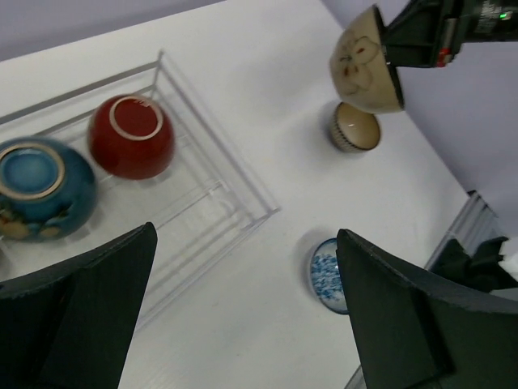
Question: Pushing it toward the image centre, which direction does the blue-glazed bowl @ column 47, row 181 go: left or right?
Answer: right

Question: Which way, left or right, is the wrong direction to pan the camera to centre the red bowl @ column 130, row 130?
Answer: right

